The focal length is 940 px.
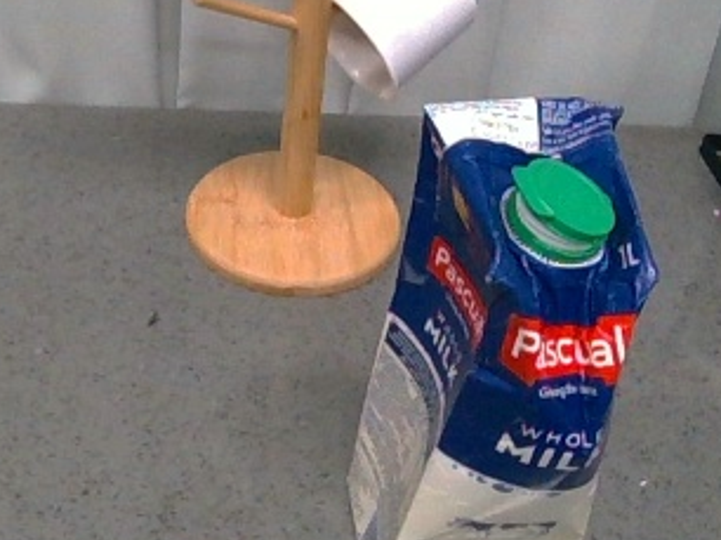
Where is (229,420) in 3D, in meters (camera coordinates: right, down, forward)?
(-0.063, 0.071, 0.454)

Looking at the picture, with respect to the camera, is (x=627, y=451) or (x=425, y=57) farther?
(x=425, y=57)

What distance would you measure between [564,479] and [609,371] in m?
0.044

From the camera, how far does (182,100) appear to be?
0.663 meters

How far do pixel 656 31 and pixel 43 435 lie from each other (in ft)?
1.635

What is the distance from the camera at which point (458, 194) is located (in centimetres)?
29.1

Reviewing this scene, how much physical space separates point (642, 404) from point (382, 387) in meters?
0.178

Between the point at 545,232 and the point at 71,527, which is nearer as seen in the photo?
the point at 545,232

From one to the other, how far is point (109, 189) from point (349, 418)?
0.744 ft

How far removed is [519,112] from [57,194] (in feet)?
1.178

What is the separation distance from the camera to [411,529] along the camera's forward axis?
34.3cm

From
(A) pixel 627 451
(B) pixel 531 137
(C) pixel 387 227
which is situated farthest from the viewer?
(C) pixel 387 227

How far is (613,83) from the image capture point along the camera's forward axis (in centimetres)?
69.7

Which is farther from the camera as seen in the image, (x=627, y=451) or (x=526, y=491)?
(x=627, y=451)

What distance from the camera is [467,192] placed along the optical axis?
11.10 inches

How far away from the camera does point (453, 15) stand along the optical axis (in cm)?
50.4

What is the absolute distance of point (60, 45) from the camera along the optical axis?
62.6 centimetres

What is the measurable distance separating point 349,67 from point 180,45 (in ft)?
0.527

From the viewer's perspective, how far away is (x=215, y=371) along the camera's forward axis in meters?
0.477

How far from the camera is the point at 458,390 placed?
0.992 ft

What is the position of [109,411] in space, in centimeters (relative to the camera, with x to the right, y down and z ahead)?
(-12.0, 6.7, 44.7)

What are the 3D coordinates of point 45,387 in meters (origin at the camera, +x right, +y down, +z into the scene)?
(-0.153, 0.057, 0.453)

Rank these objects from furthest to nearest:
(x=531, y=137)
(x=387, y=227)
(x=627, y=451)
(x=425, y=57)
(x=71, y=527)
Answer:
(x=387, y=227), (x=425, y=57), (x=627, y=451), (x=71, y=527), (x=531, y=137)
